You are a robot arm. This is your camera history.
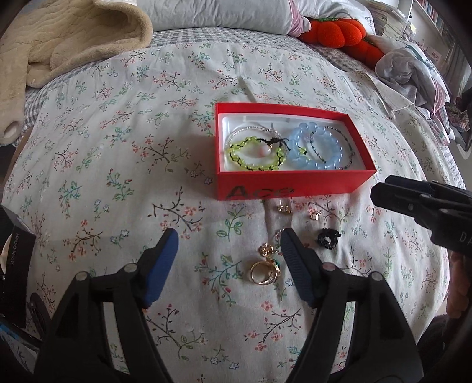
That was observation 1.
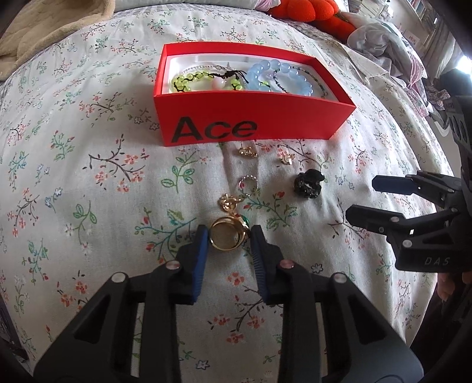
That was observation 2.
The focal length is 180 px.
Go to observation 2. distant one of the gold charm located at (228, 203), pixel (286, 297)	gold charm located at (228, 203)
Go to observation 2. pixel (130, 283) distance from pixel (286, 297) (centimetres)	7
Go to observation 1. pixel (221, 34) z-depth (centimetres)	41
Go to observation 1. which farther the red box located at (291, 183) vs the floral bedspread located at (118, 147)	floral bedspread
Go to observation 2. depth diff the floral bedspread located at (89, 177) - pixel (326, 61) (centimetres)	-22
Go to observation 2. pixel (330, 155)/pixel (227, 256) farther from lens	pixel (330, 155)
